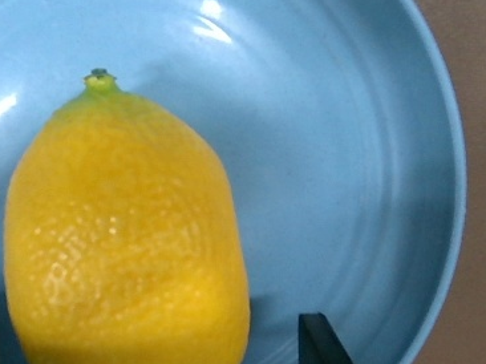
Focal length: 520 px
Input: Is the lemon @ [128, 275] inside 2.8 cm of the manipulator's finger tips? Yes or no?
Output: no
